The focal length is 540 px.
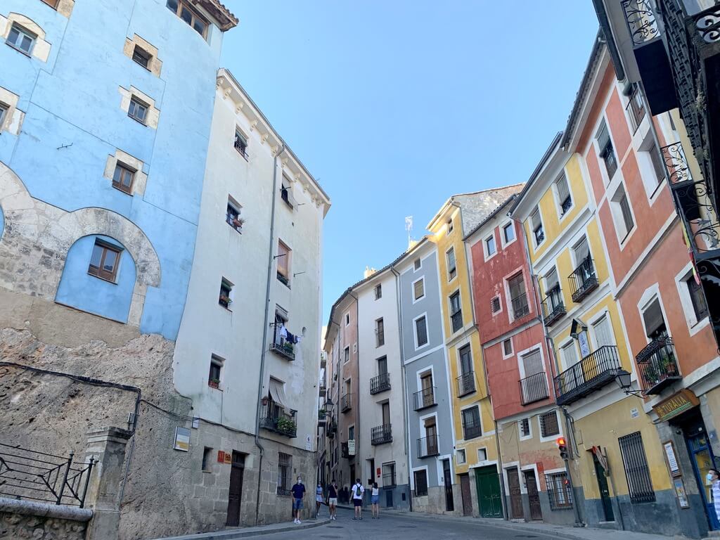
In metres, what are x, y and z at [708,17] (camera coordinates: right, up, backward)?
(4.63, 3.35, -7.20)

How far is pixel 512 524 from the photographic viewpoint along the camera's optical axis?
1962 centimetres

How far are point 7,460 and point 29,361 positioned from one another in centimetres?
237

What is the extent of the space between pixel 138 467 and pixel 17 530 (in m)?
6.05

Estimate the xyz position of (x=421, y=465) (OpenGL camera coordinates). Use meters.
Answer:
(3.31, -10.53, -29.12)

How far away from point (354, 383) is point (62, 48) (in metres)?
26.9

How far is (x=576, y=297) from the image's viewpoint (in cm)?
1875

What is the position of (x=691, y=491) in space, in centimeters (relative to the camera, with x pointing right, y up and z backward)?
(769, -513, -1257)

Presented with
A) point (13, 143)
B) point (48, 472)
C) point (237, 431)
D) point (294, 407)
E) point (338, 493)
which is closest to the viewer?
point (48, 472)

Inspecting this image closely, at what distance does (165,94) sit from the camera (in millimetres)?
19938

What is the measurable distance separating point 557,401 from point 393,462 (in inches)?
570

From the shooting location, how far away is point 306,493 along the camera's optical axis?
864 inches

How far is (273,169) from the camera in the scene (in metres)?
25.4

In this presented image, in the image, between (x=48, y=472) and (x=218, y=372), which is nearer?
(x=48, y=472)

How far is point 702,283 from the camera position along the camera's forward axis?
9.24 m

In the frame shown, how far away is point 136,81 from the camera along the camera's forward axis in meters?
19.1

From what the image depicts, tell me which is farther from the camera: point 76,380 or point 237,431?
point 237,431

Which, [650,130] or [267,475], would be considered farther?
[267,475]

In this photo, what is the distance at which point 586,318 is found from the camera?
61.2ft

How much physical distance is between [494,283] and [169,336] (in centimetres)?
1527

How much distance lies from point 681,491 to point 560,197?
1161 centimetres

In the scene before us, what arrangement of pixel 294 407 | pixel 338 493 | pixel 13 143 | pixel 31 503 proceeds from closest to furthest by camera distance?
pixel 31 503 → pixel 13 143 → pixel 294 407 → pixel 338 493

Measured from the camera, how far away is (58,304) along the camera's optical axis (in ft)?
47.5
